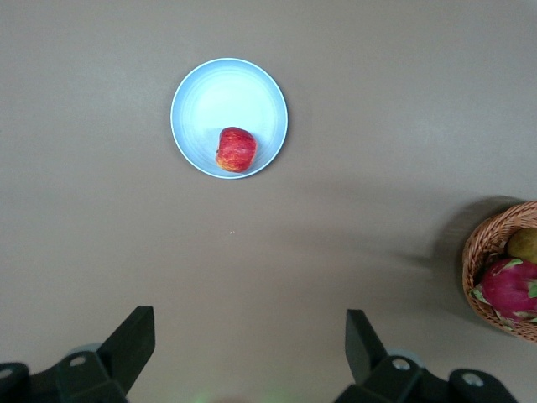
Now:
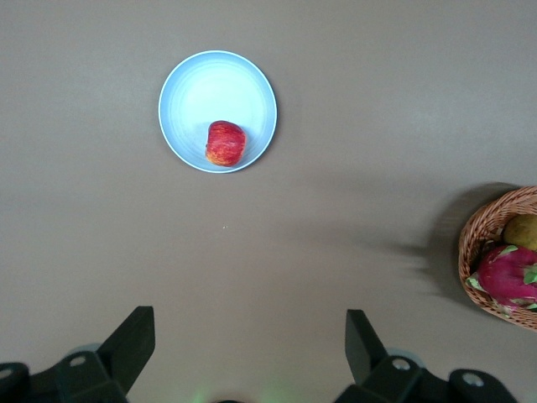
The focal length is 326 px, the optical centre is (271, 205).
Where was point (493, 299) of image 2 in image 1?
[496, 311]
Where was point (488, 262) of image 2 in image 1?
[492, 274]
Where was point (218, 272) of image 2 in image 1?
[223, 277]
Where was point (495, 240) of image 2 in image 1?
[499, 253]
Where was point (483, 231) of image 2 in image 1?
[487, 243]
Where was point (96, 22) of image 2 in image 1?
[112, 26]
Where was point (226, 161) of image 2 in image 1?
[236, 167]
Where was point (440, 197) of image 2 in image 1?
[445, 209]
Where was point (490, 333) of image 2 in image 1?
[491, 345]
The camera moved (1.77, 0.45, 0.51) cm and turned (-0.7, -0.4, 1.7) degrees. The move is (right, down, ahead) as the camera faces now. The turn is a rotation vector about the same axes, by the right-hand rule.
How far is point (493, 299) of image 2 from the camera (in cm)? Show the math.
Same point in image 1: (496, 311)
Lens distortion: small
Corrected for the turn = (496, 311) rotated by (0.7, 0.4, -1.7) degrees = (502, 300)
Parallax in x = 502 - 493 = 9 px, too small to triangulate
Depth ~ 55.9 cm
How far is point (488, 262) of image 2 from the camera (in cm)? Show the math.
Same point in image 1: (492, 274)
Lens distortion: small
Corrected for the turn = (492, 274) rotated by (0.7, 0.4, -1.7) degrees = (497, 264)
Parallax in x = 497 - 488 = 9 px, too small to triangulate
Depth ~ 53.7 cm
